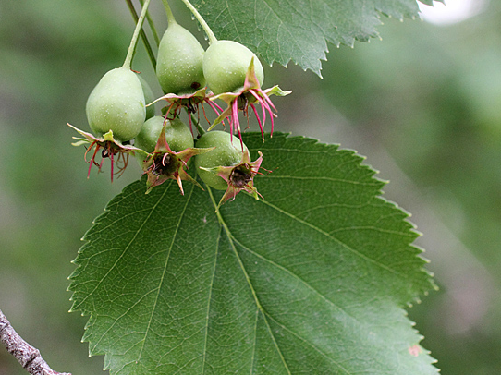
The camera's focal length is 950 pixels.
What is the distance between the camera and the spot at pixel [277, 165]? 16.8 centimeters
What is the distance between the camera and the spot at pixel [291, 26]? 16.1 centimeters
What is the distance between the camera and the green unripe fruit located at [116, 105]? 14.0 centimeters
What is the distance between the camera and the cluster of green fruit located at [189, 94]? 14.5 centimeters
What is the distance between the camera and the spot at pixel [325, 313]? 16.6 centimeters
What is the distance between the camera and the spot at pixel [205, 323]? 16.2 centimeters
